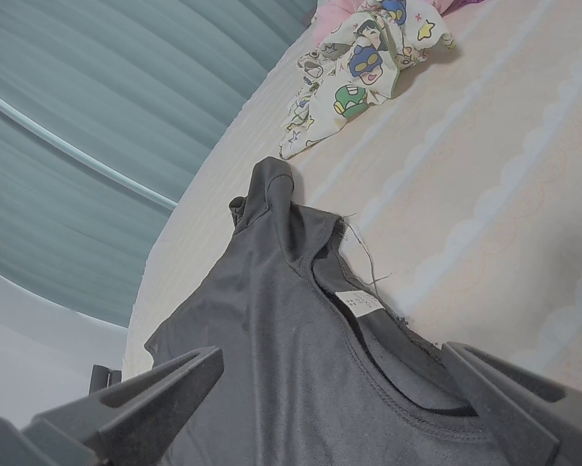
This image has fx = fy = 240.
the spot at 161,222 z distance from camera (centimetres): 167.5
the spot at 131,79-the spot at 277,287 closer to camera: spot at 277,287
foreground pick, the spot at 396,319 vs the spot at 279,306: spot at 396,319
